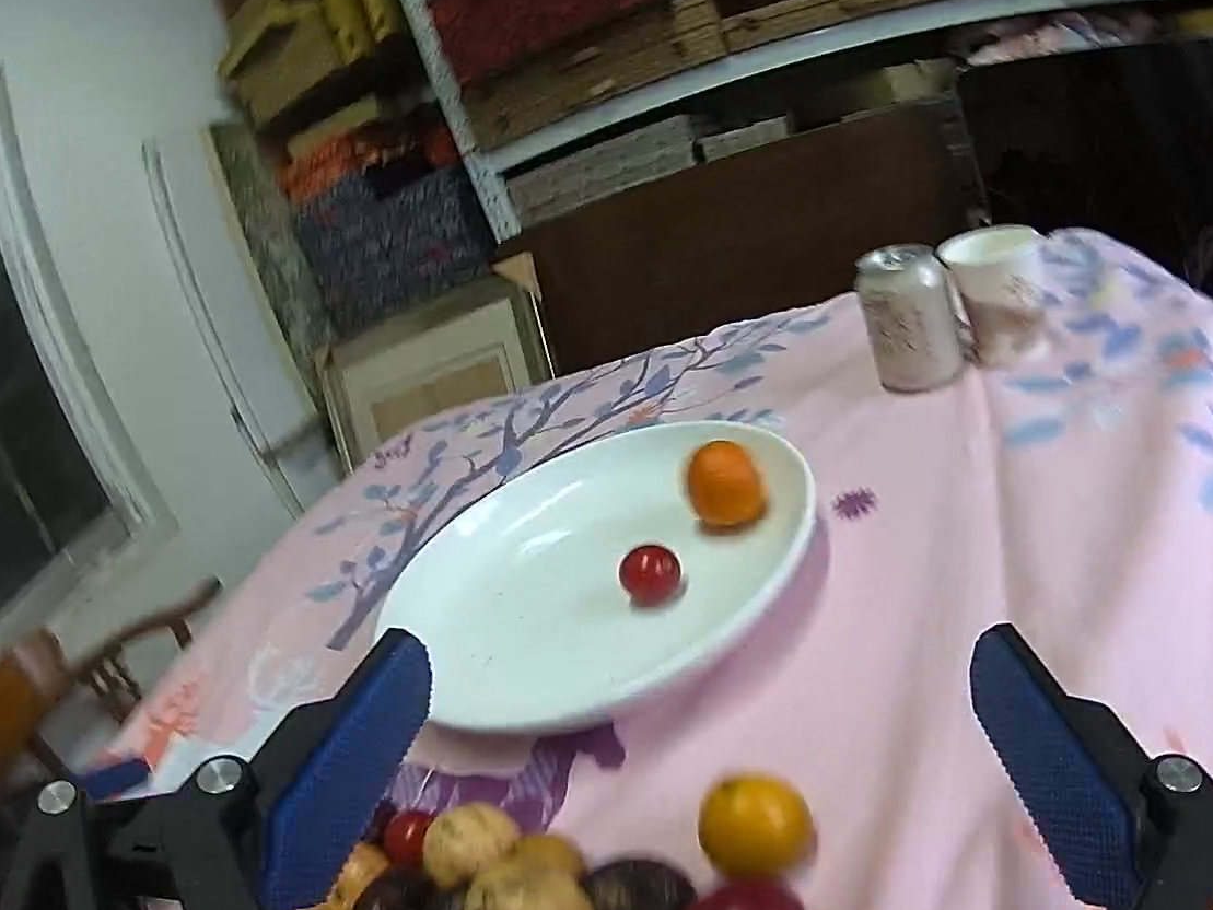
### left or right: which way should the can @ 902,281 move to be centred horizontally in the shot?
Left

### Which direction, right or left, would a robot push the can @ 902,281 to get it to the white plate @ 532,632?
Left

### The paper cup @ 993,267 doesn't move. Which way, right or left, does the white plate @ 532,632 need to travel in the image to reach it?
Right

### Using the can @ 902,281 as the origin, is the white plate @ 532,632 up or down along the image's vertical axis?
Down

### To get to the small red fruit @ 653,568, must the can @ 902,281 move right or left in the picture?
Left

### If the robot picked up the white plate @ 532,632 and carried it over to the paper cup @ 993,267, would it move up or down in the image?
Up

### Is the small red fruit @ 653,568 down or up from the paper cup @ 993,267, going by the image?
Down

